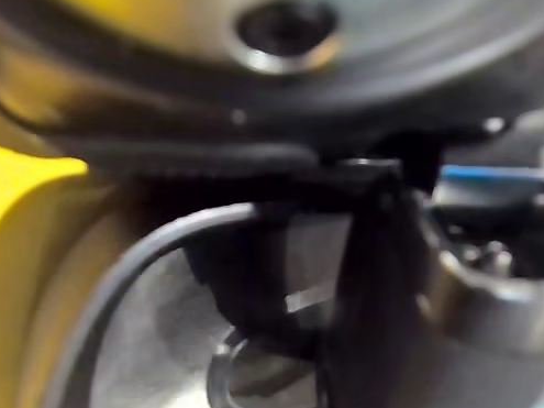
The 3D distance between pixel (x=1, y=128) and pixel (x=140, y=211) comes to 4 centimeters.
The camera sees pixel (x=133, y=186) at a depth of 7 centimeters.
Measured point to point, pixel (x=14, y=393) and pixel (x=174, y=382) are 4 centimeters apart.
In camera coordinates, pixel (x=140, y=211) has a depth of 7 centimeters.
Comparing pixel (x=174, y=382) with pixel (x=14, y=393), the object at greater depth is pixel (x=174, y=382).
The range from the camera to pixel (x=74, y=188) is 7 centimeters.
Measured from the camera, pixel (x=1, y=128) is 7 centimeters away.
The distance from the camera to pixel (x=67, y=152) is 6 centimeters.
